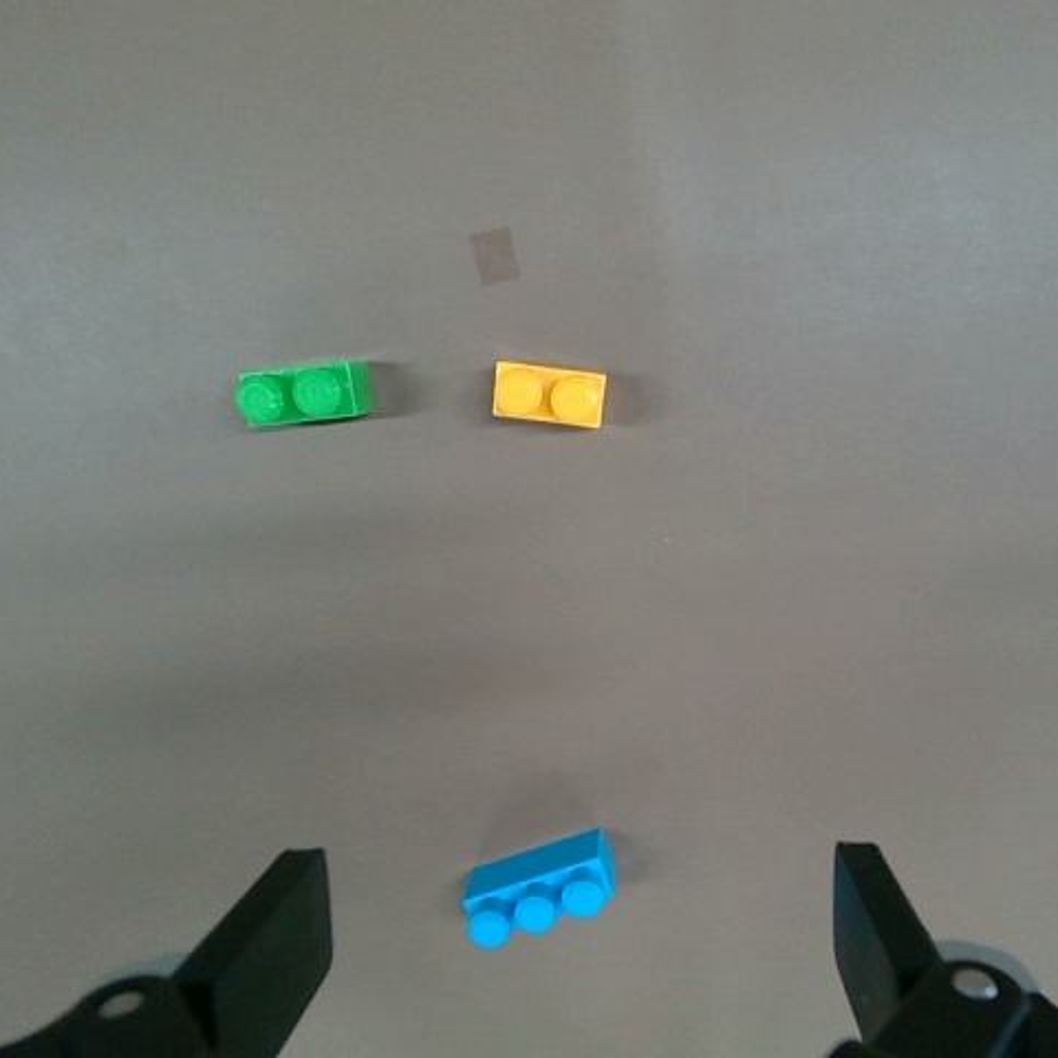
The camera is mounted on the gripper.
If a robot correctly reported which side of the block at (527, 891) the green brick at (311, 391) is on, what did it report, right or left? left
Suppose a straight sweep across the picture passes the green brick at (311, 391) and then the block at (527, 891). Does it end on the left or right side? right
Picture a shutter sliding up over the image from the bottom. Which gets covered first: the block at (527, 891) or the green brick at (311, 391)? the block
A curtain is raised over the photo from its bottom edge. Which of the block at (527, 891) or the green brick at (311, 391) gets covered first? the block
